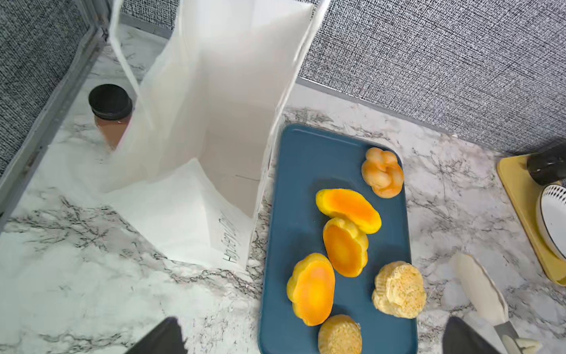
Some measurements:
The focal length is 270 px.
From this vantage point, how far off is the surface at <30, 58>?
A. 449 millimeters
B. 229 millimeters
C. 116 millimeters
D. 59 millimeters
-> A. 449 millimeters
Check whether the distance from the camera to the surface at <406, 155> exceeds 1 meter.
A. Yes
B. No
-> B. No
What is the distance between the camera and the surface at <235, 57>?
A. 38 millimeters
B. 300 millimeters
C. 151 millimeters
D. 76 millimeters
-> B. 300 millimeters
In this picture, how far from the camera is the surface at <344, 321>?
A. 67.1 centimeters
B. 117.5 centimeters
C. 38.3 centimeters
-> C. 38.3 centimeters
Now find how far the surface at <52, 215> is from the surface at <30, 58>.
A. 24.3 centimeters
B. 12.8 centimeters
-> A. 24.3 centimeters
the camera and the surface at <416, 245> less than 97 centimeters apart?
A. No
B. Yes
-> B. Yes
